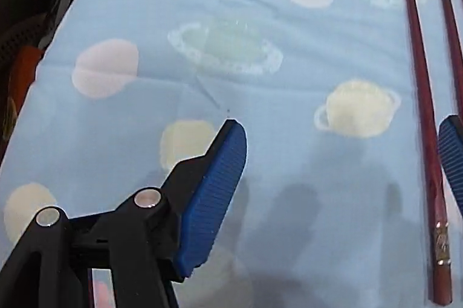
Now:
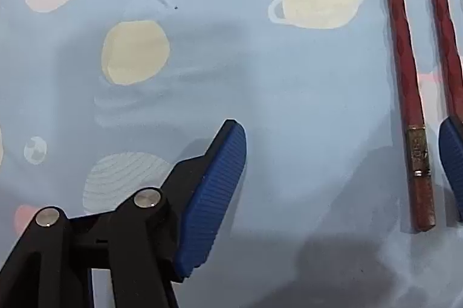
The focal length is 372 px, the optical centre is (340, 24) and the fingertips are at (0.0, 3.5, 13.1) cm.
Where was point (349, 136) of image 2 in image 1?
[382, 232]
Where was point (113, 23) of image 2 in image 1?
[168, 120]
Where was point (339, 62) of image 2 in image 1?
[376, 167]
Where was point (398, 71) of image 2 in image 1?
[426, 177]
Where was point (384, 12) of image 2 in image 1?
[416, 120]
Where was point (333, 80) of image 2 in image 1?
[371, 183]
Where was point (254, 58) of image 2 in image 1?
[301, 161]
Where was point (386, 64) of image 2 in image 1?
[417, 171]
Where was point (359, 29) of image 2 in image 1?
[394, 137]
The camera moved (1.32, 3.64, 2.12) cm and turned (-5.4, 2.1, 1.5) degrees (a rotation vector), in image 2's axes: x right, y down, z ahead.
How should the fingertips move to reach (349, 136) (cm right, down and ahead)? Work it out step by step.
Match in image 1: (382, 232)
Lens distortion: too large to triangulate
Depth ≈ 13.5 cm
Right of the camera ≈ 0.4 cm
Down from the camera ≈ 4.2 cm
Offset = (right, down, depth) - fingertips = (0.4, 4.2, 13.5) - (0.0, 3.5, 13.1) = (0.4, 0.7, 0.4) cm
Between the fingers? yes
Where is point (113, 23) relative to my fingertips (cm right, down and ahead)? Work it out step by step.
Match in image 1: (168, 120)
Lens distortion: too large to triangulate
Depth ≈ 15.6 cm
Right of the camera ≈ -10.9 cm
Down from the camera ≈ -0.1 cm
Offset = (right, down, depth) - fingertips = (-10.9, -0.1, 15.6) - (0.0, 3.5, 13.1) = (-10.9, -3.6, 2.5) cm
Between the fingers? no
